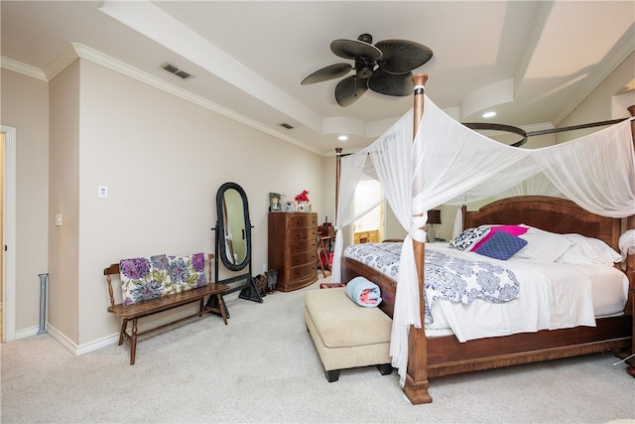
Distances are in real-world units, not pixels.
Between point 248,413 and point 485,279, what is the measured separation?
1854mm

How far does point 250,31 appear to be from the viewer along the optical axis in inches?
96.0

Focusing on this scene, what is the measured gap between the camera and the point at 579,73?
2576 mm

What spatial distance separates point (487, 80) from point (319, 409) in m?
3.96

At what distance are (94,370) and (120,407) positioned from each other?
0.63m

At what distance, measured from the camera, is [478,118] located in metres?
3.77

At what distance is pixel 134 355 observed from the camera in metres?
2.17

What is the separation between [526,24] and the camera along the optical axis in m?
2.27

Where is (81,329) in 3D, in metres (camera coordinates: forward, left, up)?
(2.31, 2.11, -1.05)

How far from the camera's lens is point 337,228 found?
3439 millimetres

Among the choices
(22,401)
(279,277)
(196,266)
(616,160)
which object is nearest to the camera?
(22,401)

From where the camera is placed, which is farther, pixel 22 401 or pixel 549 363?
pixel 549 363

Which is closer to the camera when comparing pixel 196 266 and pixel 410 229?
pixel 410 229

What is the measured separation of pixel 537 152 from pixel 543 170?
1.14ft

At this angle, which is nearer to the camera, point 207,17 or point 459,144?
point 459,144

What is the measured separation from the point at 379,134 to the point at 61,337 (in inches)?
199

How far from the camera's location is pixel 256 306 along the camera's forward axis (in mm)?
3516

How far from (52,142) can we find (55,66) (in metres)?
0.73

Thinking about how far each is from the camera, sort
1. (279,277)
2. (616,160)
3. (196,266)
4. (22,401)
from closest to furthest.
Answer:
(22,401) → (616,160) → (196,266) → (279,277)

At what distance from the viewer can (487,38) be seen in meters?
2.48

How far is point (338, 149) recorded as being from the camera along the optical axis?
316 centimetres

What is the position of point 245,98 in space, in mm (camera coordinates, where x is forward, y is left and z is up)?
(3281, 913, 1435)

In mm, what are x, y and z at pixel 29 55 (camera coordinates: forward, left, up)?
(2377, 2650, 1441)
